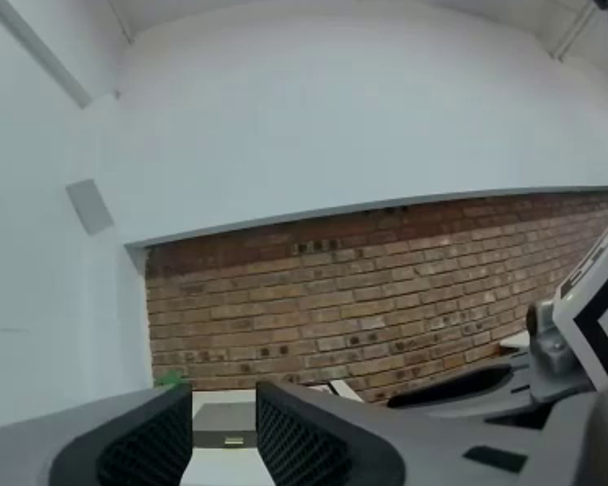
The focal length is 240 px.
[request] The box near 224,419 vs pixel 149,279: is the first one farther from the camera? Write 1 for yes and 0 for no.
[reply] 0
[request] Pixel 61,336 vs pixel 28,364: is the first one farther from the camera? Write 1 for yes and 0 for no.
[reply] 1
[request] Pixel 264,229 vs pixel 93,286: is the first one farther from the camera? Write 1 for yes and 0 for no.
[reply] 1
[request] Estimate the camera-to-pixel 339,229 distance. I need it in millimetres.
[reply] Around 1126 mm
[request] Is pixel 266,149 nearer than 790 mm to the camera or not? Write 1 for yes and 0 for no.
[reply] 0
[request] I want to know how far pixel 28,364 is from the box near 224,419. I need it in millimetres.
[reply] Around 599 mm
